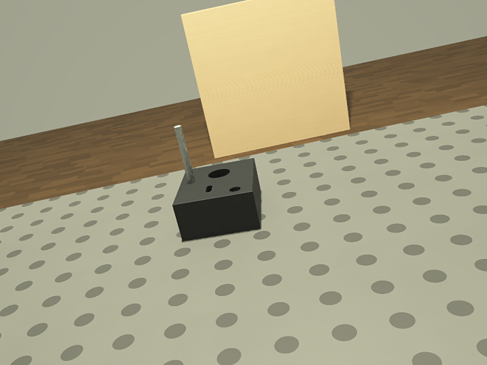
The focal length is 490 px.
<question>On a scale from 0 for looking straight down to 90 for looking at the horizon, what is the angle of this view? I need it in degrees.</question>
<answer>~68 deg.</answer>
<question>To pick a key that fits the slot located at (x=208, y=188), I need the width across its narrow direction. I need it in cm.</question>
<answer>~0.5 cm.</answer>
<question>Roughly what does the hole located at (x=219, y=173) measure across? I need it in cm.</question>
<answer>~2.1 cm.</answer>
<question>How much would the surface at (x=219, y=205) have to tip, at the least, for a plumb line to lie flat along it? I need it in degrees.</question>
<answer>~0 deg.</answer>
